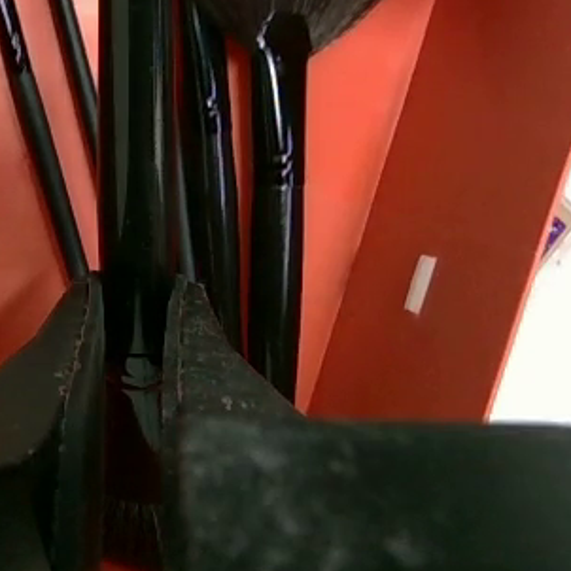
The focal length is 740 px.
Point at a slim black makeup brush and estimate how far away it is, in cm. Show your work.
Location: (137, 191)
Edges: (98, 161), (172, 161)
Apparent size = 172 - 98 = 74 px
Actual size ≈ 1.3 cm
Distance = focal length · actual size / apparent size = 740 · 1.3 / 74 = 13.0 cm
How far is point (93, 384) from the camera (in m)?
0.103
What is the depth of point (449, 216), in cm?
18.0
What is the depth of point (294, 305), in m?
0.194
